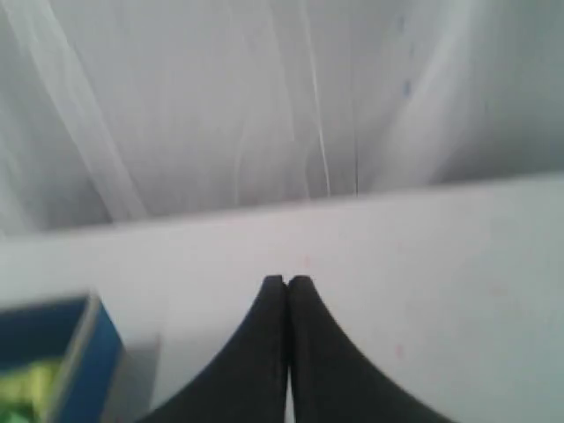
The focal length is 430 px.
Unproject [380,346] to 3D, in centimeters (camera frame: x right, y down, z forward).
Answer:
(9.4, 14.7, 41.2)

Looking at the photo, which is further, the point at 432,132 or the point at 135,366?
the point at 432,132

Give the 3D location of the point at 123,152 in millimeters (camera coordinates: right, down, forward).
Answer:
(-205, -52, 569)

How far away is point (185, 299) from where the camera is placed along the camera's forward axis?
49.3 cm

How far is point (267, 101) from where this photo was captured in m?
0.549

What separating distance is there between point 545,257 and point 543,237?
0.042 meters

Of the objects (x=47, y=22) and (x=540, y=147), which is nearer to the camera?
(x=47, y=22)

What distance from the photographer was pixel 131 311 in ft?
1.584

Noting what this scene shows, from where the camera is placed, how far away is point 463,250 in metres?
0.527

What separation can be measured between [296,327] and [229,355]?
0.64 inches

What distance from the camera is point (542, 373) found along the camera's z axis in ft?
1.220

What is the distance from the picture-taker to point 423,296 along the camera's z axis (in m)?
0.465

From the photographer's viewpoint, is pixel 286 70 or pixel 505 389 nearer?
pixel 505 389

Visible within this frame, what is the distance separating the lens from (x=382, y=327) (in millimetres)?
432

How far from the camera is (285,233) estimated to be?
592 millimetres

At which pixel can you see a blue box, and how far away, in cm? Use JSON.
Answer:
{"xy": [53, 353], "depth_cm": 40.5}

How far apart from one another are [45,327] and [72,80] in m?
0.280

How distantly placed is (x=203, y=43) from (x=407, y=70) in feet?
0.830
